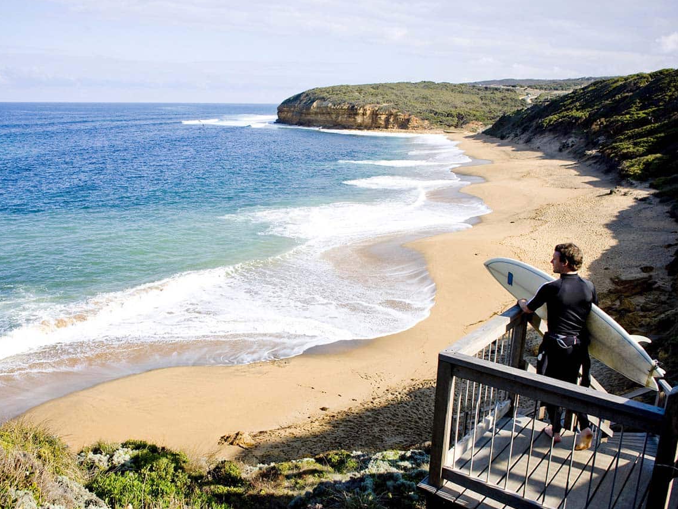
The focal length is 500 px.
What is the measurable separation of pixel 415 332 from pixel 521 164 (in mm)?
29104

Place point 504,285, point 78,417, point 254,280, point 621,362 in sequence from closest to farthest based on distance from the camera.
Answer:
point 621,362, point 504,285, point 78,417, point 254,280

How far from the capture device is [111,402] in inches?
332

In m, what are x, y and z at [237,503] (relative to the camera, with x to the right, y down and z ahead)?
(-1.00, 2.47, 4.95)

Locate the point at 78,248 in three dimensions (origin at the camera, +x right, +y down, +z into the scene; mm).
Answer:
(-9015, -205, 17255)

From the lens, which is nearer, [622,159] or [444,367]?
[444,367]

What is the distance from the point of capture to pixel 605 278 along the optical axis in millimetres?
12227

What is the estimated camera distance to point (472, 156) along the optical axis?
45191 mm

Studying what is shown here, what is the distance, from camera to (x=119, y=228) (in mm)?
20051

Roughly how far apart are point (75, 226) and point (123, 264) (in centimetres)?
625

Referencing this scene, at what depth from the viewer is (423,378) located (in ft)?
28.6

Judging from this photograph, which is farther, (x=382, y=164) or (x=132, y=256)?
(x=382, y=164)

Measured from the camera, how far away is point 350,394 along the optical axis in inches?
328

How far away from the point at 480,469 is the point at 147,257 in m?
14.8

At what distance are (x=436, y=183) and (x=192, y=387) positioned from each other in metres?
24.8

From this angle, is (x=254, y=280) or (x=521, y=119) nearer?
(x=254, y=280)

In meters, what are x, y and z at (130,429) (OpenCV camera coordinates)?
(-3.17, 2.67, 7.61)

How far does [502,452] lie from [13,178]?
3707 cm

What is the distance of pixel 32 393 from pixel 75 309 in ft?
12.2

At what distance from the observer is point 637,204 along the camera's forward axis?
20.0 m

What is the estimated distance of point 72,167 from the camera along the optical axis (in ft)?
125

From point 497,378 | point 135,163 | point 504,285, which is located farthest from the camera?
point 135,163

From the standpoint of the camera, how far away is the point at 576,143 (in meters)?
38.4
